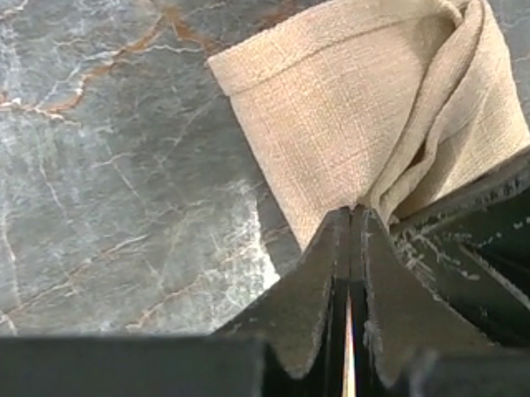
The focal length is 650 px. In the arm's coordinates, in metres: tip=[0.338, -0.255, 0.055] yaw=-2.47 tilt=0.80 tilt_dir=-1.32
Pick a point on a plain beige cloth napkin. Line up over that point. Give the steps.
Plain beige cloth napkin: at (376, 101)
Where the gripper would land: (294, 186)
Offset right in the image ≈ 0.011 m
Offset up in the image ≈ 0.027 m
Image right, in the arm's axes = (cos(yaw), sin(yaw)) = (cos(-2.47), sin(-2.47)) = (-0.783, -0.622)
Image up, in the arm's axes = (-sin(yaw), cos(yaw)) = (0.622, -0.783)
Move = offset right × image right + offset up × image up = 0.011 × (-0.783, -0.622) + 0.027 × (0.622, -0.783) = (0.008, -0.028) m
New position = tip + move = (0.338, -0.255) + (0.008, -0.028) = (0.346, -0.283) m
Length of the move = √(0.008² + (-0.028)²) = 0.029 m
Lined up before the move (within 0.02 m)? 0.029 ≥ 0.02, so no
